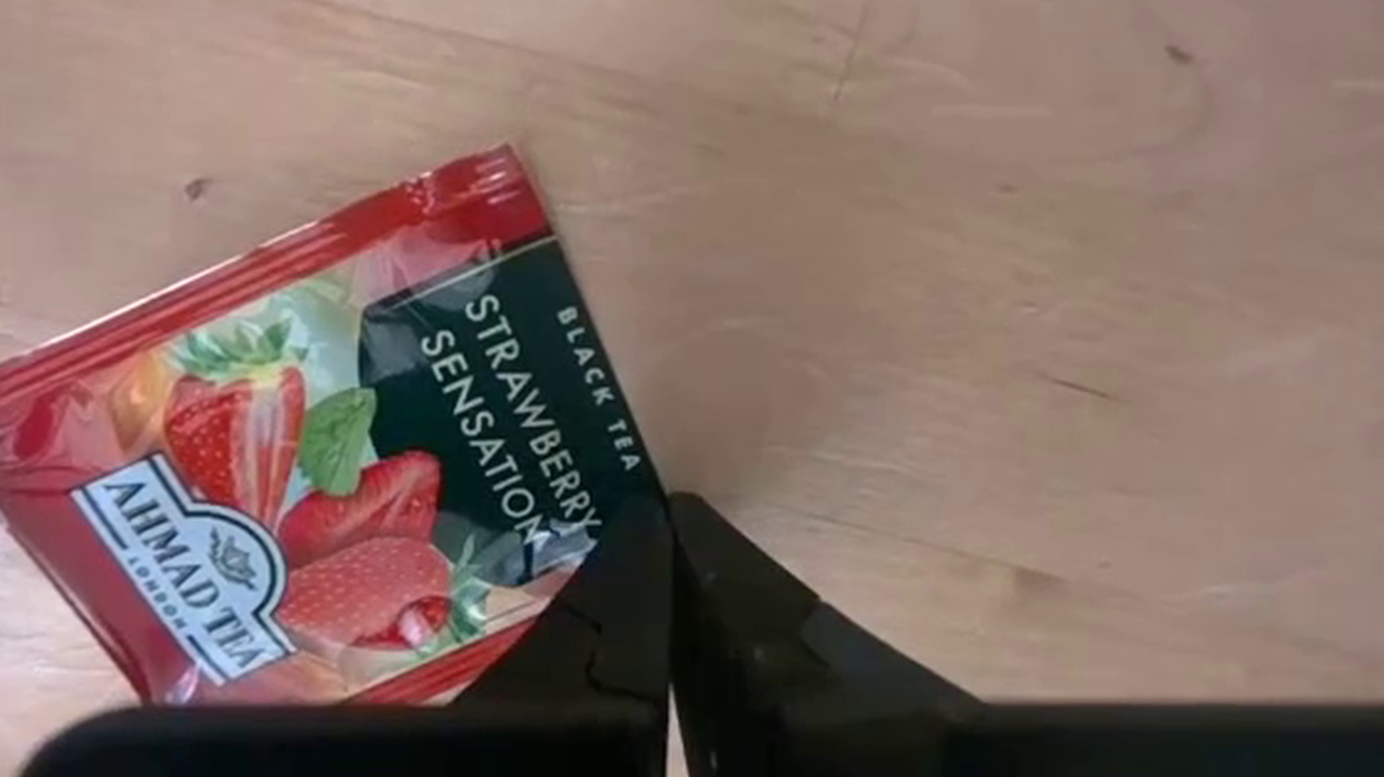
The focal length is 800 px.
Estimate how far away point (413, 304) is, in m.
0.093
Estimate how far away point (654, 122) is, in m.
0.086
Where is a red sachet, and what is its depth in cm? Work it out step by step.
Location: (309, 534)
Edge pixels: (70, 601), (604, 356)
Size in the image = √((604 − 70)² + (601 − 356)²) = 588 px
Real size ≈ 7.6 cm
Distance from the camera = focal length × real size / size in the image = 800 × 7.6 / 588 = 10.3 cm
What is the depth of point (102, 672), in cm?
13.3
